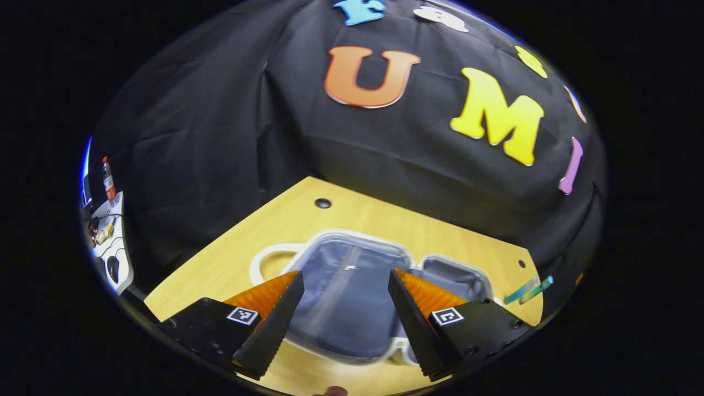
The distance between the lens and the surface at (x=490, y=236) is 0.549 meters.
Between the surface at (x=411, y=213) and the surface at (x=230, y=274), the one more in the foreground is the surface at (x=230, y=274).
Measured from the camera, the surface at (x=432, y=95) is 0.406 meters away.
The surface at (x=353, y=324) appears at a camera distance of 0.192 meters.
The z-distance from the camera to the surface at (x=480, y=204) is 0.507 meters.
